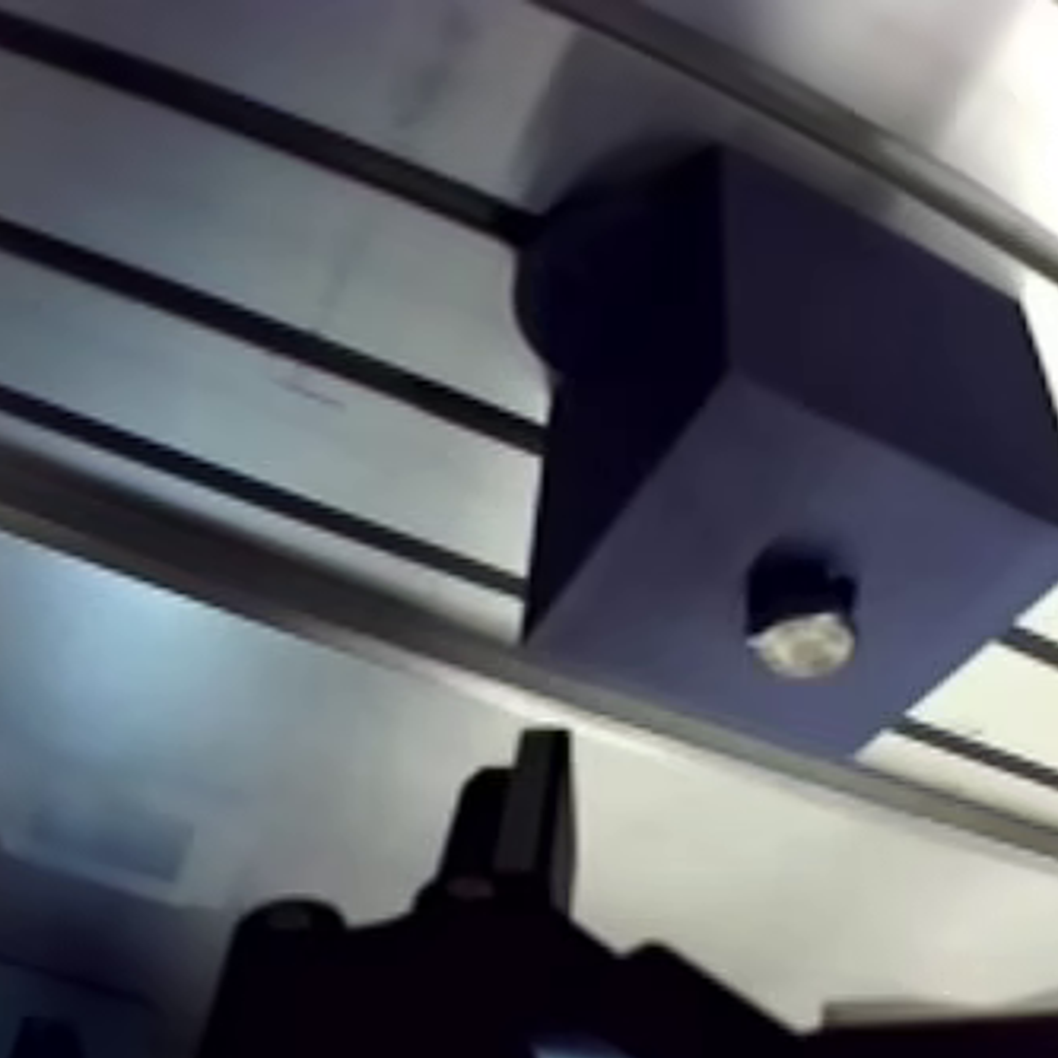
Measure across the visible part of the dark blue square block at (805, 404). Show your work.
True size ~ 10.1 cm
Edges: (693, 717), (871, 221)
Size in the image = sqrt((871 - 693)**2 + (717 - 221)**2) = 527 px
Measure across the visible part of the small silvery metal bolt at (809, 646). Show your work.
True size ~ 1.8 cm
Edges: (748, 646), (853, 646)
Size in the image = 853 - 748 = 105 px
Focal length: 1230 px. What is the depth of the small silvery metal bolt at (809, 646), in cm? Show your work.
Depth = focal length * true size / size in the image = 1230 * 1.8 / 105 = 21.1 cm
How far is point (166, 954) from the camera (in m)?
0.48
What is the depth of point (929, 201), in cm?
22.8
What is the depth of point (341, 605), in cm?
31.7
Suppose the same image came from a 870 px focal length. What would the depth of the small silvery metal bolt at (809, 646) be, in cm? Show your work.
Depth = focal length * true size / size in the image = 870 * 1.8 / 105 = 14.9 cm
